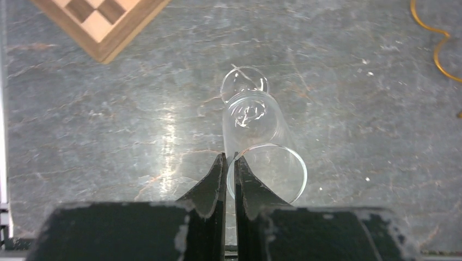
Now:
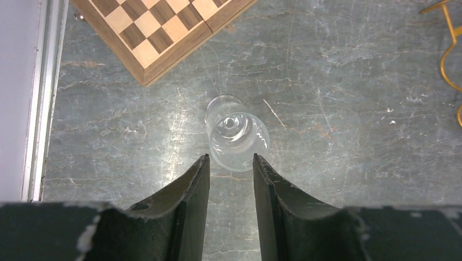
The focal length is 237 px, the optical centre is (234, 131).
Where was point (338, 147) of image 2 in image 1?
[317, 106]
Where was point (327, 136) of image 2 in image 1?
[304, 96]
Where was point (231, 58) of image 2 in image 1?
[192, 24]
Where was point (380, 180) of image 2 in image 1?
[365, 136]
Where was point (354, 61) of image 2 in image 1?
[323, 13]
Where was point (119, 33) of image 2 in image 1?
[64, 6]
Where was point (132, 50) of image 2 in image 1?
[82, 24]
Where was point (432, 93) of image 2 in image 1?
[406, 39]
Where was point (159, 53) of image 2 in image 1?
[112, 23]
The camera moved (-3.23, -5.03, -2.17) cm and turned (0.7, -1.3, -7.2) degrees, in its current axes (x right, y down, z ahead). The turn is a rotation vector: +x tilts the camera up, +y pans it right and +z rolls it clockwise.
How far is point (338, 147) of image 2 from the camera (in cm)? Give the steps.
Match in image 1: (317, 106)
Lens distortion: small
Corrected for the turn = (317, 106) rotated by (-0.7, 1.3, 7.2) degrees = (325, 120)
Parallax in y = 120 - 147 = -27 px
Pixels from centre = 120 - 131 = -11 px
Depth = (focal length * move down - pixels from centre * move ahead) / parallax = (237 * (-5.03) - (-11) * (-2.17)) / (-27) = (-1192.11 - 23.87) / (-27) = -1215.98 / (-27) = 45.0 cm
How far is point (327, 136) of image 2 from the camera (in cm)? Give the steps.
Match in image 1: (304, 96)
Lens distortion: small
Corrected for the turn = (304, 96) rotated by (-0.7, 1.3, 7.2) degrees = (313, 108)
Parallax in y = 108 - 136 = -28 px
Pixels from centre = 108 - 131 = -23 px
Depth = (focal length * move down - pixels from centre * move ahead) / parallax = (237 * (-5.03) - (-23) * (-2.17)) / (-28) = (-1192.11 - 49.91) / (-28) = -1242.02 / (-28) = 44.4 cm
